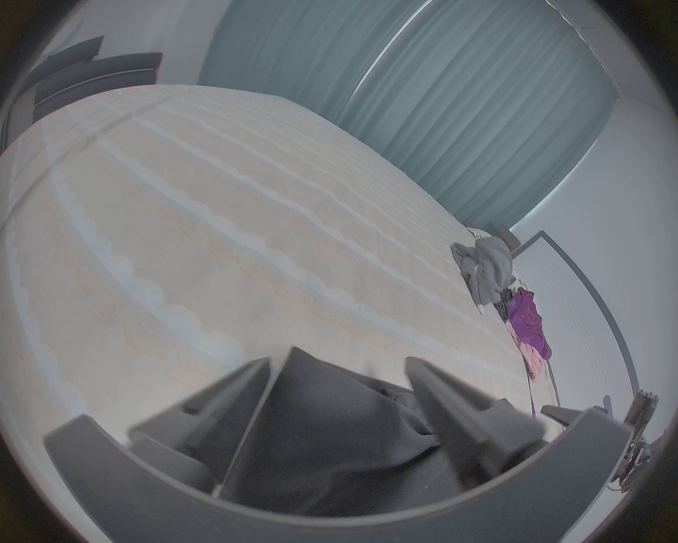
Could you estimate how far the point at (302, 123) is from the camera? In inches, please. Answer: About 19.7 inches
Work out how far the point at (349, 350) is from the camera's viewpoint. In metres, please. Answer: About 0.126 metres
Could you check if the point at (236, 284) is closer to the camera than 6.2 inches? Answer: Yes
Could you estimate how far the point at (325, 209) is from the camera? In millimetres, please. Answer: About 221 millimetres
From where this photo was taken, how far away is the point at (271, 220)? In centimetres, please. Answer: About 16.2 centimetres
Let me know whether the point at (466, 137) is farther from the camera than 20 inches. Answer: Yes
